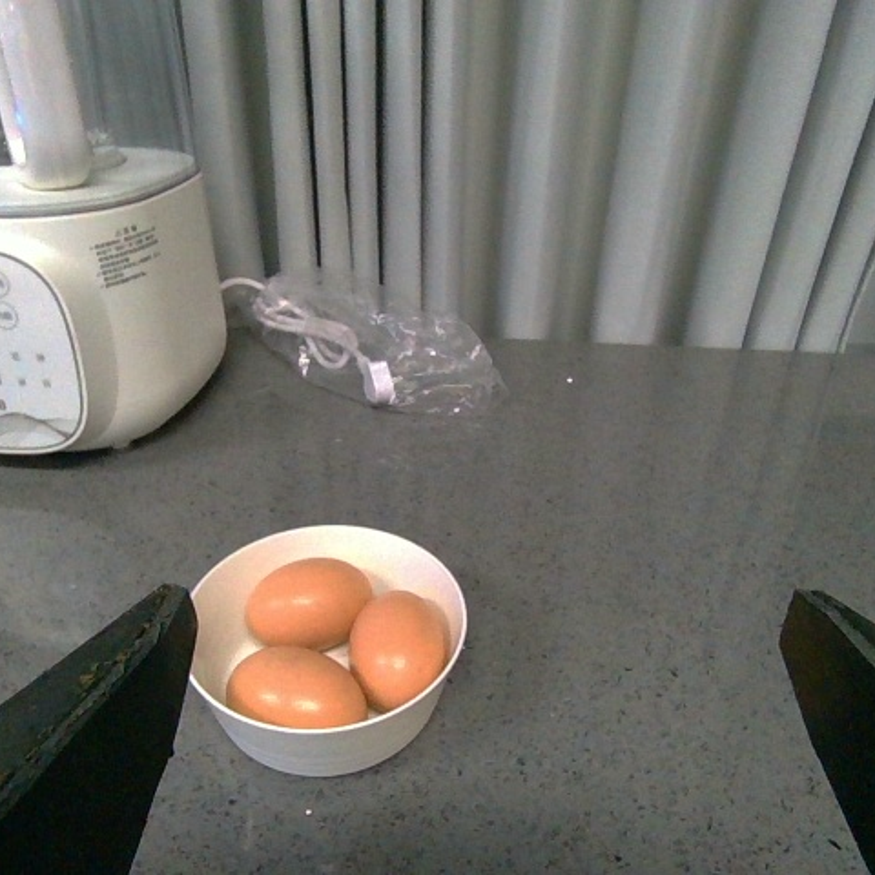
* **lateral move to align with the white bowl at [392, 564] (cm; count right as positive):** -2.0
* **measured depth of the white bowl (cm):** 34.7
